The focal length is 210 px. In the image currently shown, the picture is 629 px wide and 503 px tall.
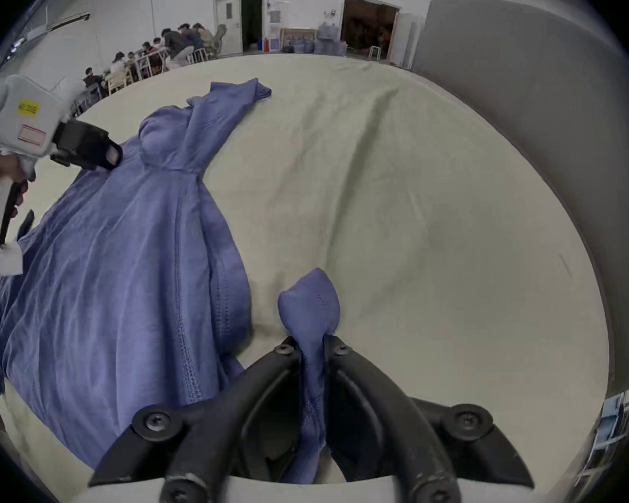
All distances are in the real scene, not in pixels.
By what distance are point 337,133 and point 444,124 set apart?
0.256 meters

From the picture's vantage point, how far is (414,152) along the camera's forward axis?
8.32 inches

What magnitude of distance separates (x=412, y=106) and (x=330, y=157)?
303 mm

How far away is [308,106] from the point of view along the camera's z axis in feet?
0.839

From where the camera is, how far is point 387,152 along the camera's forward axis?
0.202 meters

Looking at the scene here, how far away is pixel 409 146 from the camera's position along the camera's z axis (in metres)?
0.218

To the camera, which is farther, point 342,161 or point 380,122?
point 380,122

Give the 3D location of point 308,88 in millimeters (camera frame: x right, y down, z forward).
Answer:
(-10, -300, 310)

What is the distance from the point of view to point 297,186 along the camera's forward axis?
16.1 cm

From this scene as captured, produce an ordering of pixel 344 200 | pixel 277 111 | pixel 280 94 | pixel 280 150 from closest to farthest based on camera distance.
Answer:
pixel 344 200 < pixel 280 150 < pixel 277 111 < pixel 280 94

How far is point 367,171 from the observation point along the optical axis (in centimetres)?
17.9

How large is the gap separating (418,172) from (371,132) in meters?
0.082

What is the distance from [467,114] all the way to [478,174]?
405 mm

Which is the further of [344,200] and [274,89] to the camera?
[274,89]

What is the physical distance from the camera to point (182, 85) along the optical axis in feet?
1.195

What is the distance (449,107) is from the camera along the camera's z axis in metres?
0.391

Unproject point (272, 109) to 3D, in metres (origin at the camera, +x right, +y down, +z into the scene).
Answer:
(-0.059, -0.199, 0.245)

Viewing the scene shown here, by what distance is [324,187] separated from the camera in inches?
6.33

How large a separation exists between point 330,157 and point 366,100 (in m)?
0.226

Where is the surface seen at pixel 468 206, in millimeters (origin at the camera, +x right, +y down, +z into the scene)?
(157, -45, 173)

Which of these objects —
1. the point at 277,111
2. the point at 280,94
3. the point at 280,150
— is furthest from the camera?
the point at 280,94

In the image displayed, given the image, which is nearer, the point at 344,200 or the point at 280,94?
the point at 344,200

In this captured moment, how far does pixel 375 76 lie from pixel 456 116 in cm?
25.3
